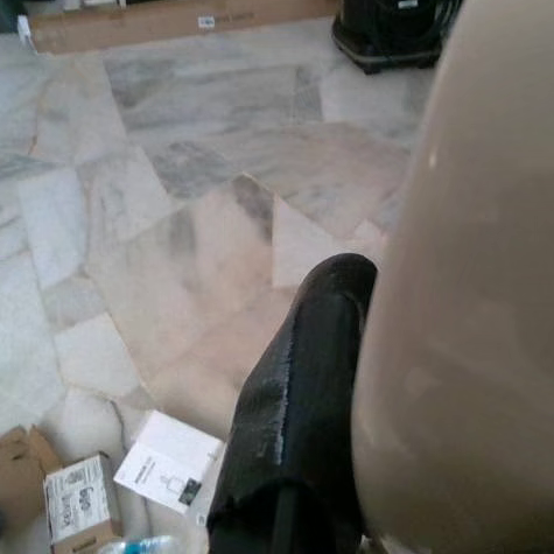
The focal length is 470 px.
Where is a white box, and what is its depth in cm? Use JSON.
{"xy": [173, 468], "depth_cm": 67.4}
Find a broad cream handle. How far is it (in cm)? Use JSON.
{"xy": [546, 299], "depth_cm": 5.3}
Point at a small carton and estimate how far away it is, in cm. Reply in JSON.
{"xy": [78, 507], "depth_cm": 64.2}
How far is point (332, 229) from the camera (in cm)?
98.3
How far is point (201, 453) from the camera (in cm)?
69.0
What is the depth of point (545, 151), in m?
0.049
